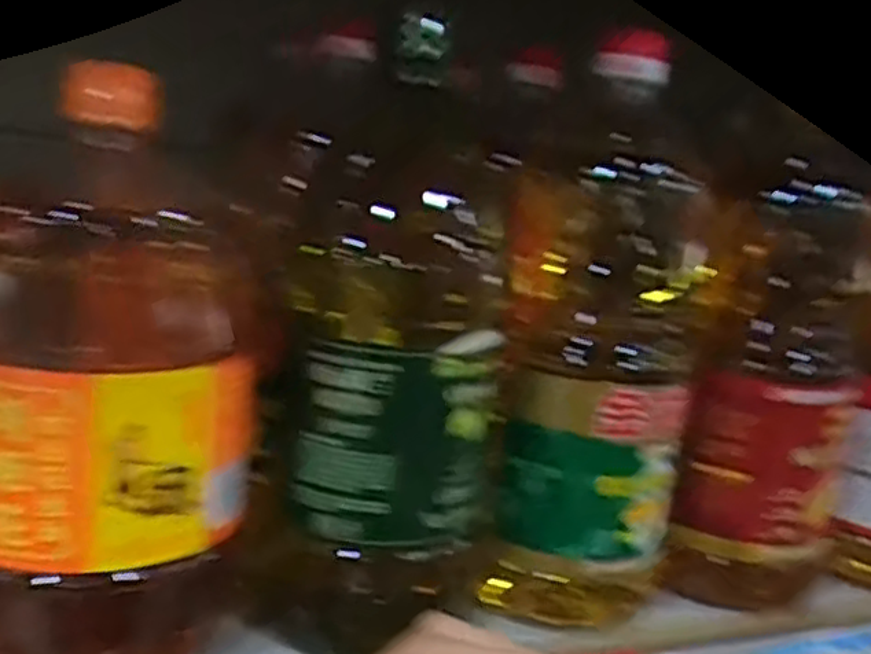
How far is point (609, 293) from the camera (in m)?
0.397
